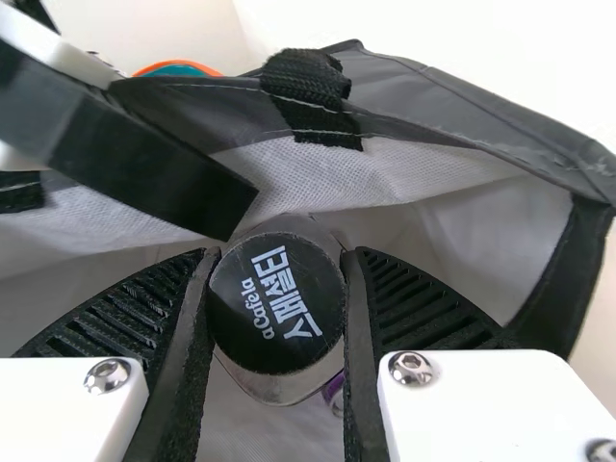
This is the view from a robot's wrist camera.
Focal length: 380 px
the bottle at pixel <277, 303> vs point <320, 62>, which is further away
Format: JSON Answer: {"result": "point <320, 62>"}
point <23, 113> vs point <323, 158>, which is further away
Format: JSON Answer: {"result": "point <323, 158>"}
point <304, 40> vs point <159, 384>, which is further away
Format: JSON Answer: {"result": "point <304, 40>"}
